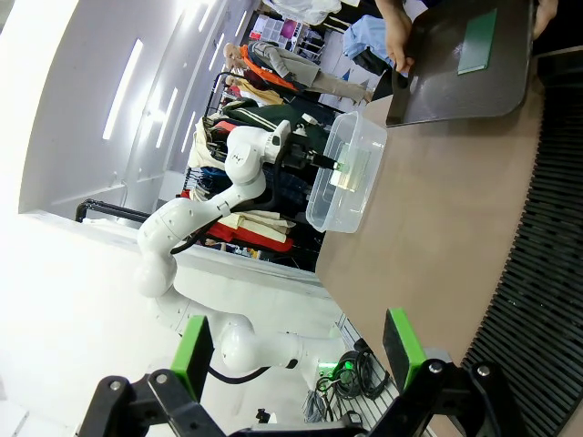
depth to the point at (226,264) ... 2.0 metres
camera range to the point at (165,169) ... 4.7 metres
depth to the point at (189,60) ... 4.2 metres
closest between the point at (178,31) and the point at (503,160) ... the point at (503,160)
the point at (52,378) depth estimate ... 1.5 metres
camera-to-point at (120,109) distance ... 2.6 metres
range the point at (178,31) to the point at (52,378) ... 3.8 metres
